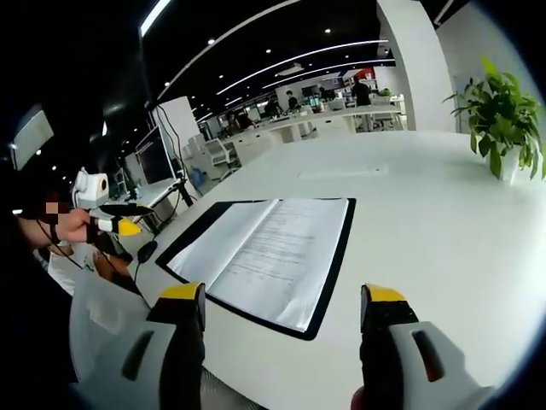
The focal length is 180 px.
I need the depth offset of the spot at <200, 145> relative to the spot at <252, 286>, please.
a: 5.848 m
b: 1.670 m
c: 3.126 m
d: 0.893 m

c: 3.126 m

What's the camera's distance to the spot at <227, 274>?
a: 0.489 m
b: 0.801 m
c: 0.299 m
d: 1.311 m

c: 0.299 m

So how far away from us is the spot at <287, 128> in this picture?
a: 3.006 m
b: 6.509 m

a: 3.006 m

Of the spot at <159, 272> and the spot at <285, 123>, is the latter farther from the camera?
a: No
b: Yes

b: Yes

